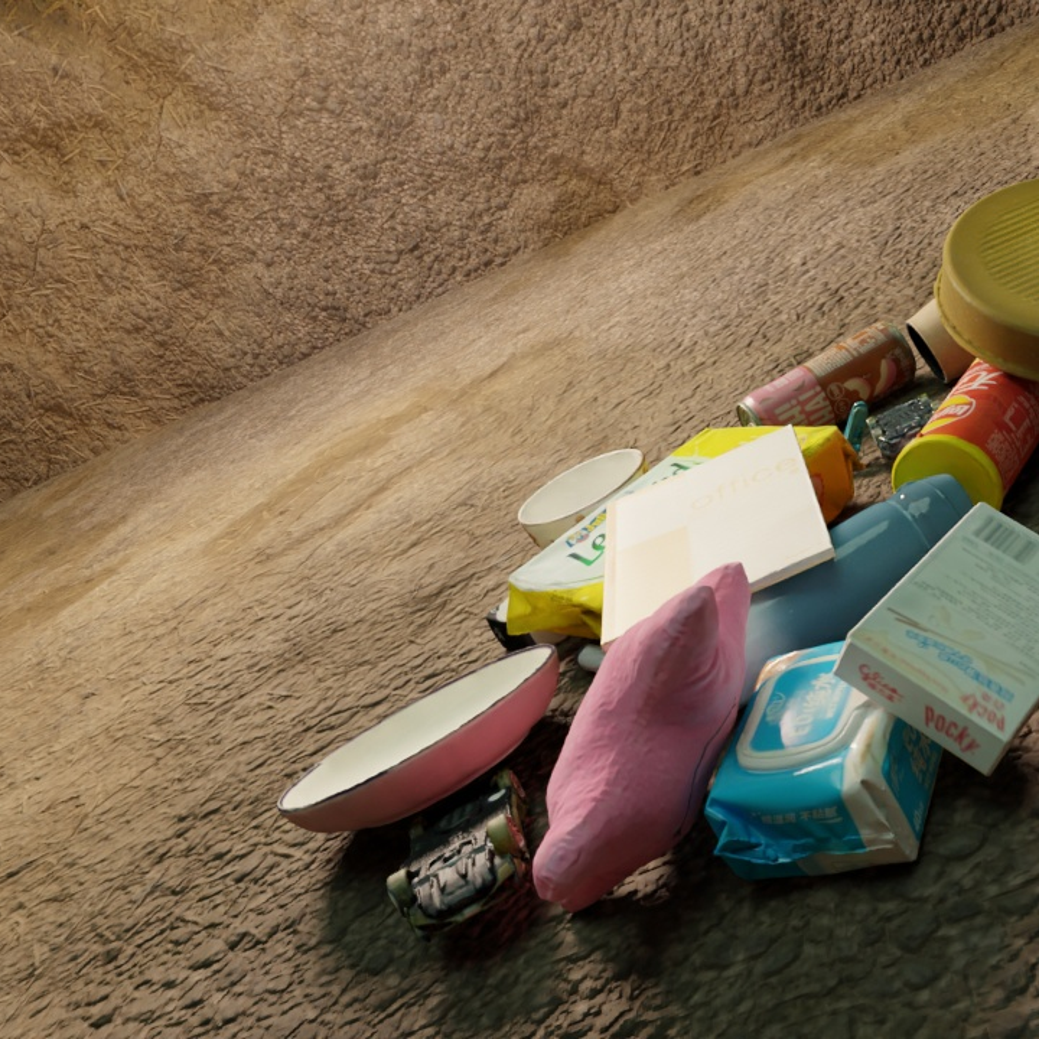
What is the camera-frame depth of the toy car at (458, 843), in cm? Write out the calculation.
Edges: (386, 891), (528, 810)
Physical span parallel to the image plane ≈ 8.9 cm
Apparent span = √((528 - 386)² + (891 - 810)²) = 163 px
Focal length ≈ 1320 px
Distance from the camera = focal length · physical span / apparent span = 1320 · 8.9 / 163 = 72.1 cm
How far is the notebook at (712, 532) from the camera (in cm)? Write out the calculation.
Edges: (603, 592), (820, 505)
Physical span parallel to the image plane ≈ 14.8 cm
Apparent span = √((820 - 603)² + (592 - 505)²) = 234 px
Distance from the camera = focal length · physical span / apparent span = 1320 · 14.8 / 234 = 83.5 cm
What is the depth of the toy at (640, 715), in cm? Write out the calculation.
Edges: (715, 569), (578, 911)
Physical span parallel to the image plane ≈ 18.3 cm
Apparent span = √((715 - 578)² + (911 - 569)²) = 368 px
Distance from the camera = focal length · physical span / apparent span = 1320 · 18.3 / 368 = 65.6 cm
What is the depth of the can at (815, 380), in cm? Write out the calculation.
Edges: (739, 424), (902, 331)
Physical span parallel to the image plane ≈ 15.5 cm
Apparent span = √((902 - 739)² + (424 - 331)²) = 188 px
Distance from the camera = focal length · physical span / apparent span = 1320 · 15.5 / 188 = 108.8 cm
